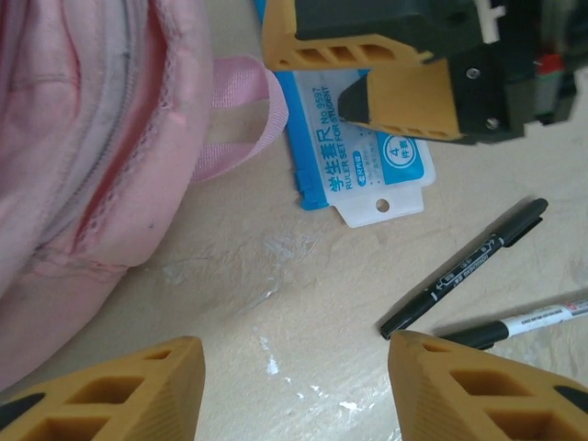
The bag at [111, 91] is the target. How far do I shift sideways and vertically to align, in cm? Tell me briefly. Shift 6 cm to the left and 6 cm up.
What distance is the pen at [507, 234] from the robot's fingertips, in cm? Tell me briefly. 18 cm away.
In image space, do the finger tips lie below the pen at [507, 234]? Yes.
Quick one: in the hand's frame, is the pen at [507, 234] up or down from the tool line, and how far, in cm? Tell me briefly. Move the gripper 3 cm down.
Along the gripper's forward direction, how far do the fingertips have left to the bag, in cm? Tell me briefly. Roughly 5 cm.
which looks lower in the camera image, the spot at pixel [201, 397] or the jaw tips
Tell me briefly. In the camera image, the spot at pixel [201, 397] appears lower than the jaw tips.
